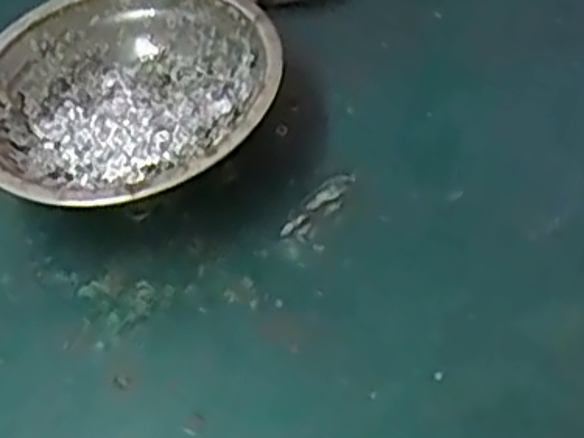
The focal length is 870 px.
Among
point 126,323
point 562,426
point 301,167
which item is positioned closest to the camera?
point 562,426

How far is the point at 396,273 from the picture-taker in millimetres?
328

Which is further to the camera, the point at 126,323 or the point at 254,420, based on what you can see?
the point at 126,323

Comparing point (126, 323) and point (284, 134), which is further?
point (284, 134)

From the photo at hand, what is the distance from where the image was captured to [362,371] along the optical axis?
30.2cm

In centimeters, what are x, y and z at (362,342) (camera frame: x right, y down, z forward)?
(2.5, 4.3, 31.0)

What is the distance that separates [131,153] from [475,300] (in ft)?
0.483

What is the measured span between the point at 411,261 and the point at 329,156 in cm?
6.2

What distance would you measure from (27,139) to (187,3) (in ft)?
0.296

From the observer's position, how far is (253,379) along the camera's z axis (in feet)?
1.000

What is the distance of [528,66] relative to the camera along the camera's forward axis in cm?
37.1

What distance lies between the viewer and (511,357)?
30.3 centimetres

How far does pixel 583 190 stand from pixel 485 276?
2.17 inches

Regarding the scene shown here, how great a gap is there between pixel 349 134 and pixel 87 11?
0.423 feet

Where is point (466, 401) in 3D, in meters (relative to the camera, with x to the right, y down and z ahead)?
(0.058, 0.061, 0.292)

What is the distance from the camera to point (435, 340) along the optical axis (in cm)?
30.8

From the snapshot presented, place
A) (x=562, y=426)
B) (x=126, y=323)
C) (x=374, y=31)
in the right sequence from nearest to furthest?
1. (x=562, y=426)
2. (x=126, y=323)
3. (x=374, y=31)

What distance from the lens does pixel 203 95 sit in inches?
14.94

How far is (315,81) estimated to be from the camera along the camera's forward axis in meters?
0.387

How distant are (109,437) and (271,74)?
0.474 feet

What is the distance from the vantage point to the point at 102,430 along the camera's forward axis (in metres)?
0.303

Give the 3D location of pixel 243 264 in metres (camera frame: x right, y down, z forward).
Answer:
(-0.018, 0.017, 0.337)

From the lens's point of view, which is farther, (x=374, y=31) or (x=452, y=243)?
(x=374, y=31)
